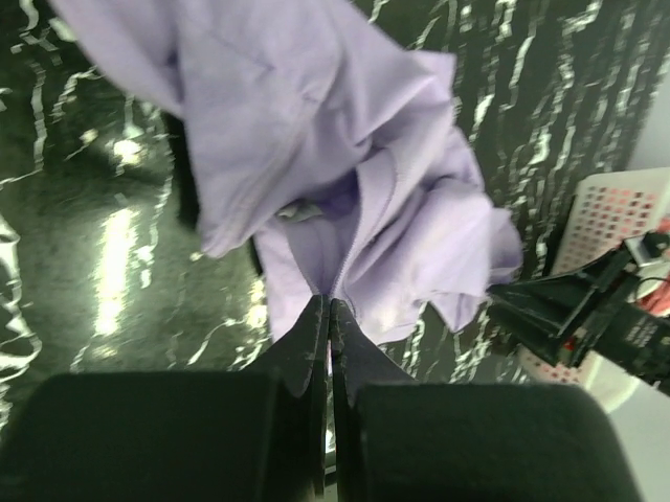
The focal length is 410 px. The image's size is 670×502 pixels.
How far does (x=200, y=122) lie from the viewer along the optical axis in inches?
8.21

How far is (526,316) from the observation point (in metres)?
0.406

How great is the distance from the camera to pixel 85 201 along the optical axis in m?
0.217

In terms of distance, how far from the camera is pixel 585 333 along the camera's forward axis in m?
0.370

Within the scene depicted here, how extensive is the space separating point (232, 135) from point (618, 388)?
0.704m

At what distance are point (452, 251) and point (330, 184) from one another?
0.146m

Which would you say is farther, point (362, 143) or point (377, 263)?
point (377, 263)

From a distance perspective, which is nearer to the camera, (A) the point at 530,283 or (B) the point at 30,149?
(B) the point at 30,149

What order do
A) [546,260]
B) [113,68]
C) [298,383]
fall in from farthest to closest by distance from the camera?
[546,260] → [113,68] → [298,383]

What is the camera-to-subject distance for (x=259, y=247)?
278mm

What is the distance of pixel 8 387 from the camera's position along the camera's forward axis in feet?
0.731

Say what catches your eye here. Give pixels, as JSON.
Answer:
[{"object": "cloth", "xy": [345, 200]}]

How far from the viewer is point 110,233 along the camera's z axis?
229mm

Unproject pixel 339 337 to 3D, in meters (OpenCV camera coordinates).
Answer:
(0.001, 0.021, 0.104)

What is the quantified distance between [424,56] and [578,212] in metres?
0.343

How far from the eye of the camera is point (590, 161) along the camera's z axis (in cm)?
53.6

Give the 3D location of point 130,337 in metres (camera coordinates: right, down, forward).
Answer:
(-0.129, 0.051, 0.253)

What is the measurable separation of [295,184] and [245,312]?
0.369 ft
